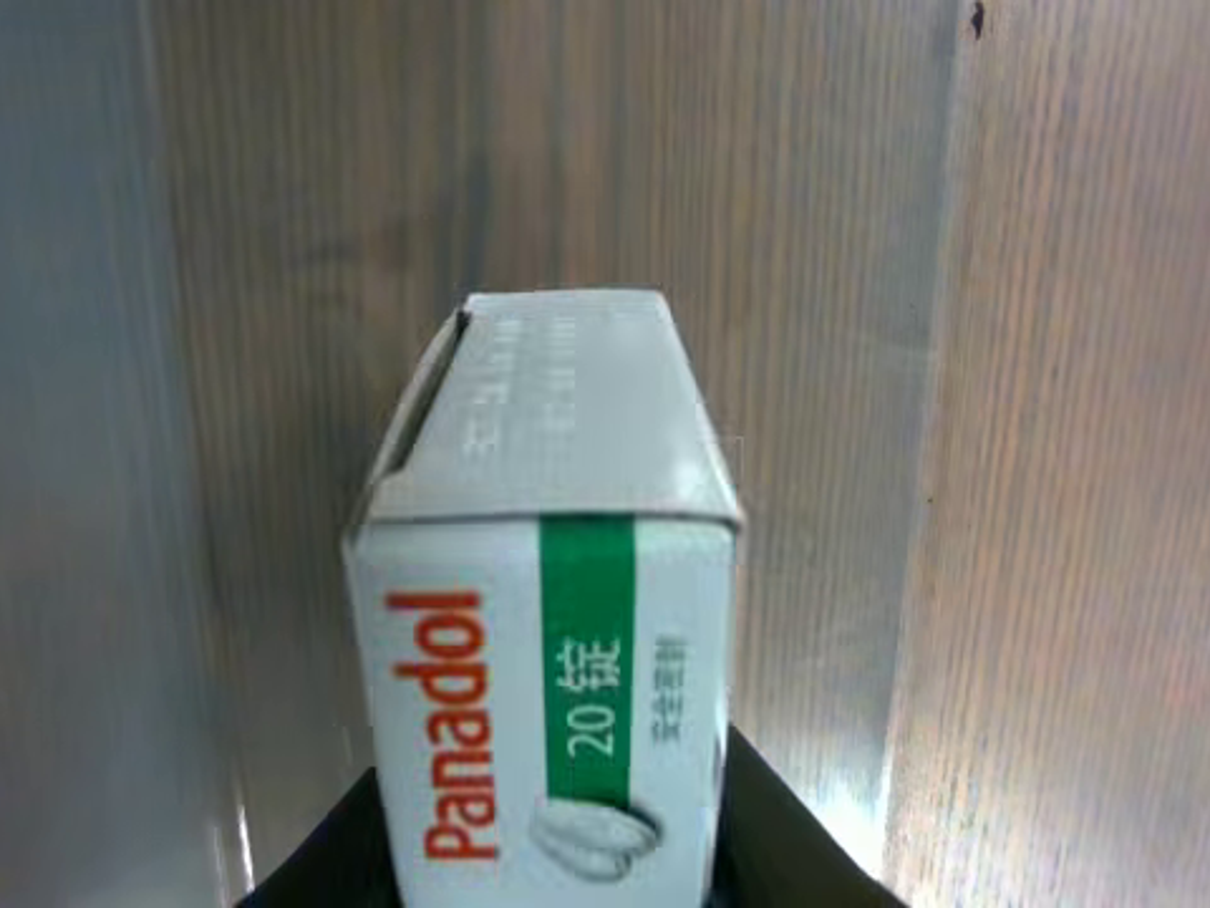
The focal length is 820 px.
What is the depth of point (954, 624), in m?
0.141
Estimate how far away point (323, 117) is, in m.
0.112
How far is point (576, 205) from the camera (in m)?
0.118
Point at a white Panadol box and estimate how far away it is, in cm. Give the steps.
Position in the image: (543, 541)
Edge pixels: (354, 599), (732, 599)
Size in the image = 732 - 354 = 378 px
Real size ~ 2.5 cm
Depth = focal length * real size / size in the image = 820 * 2.5 / 378 = 5.4 cm
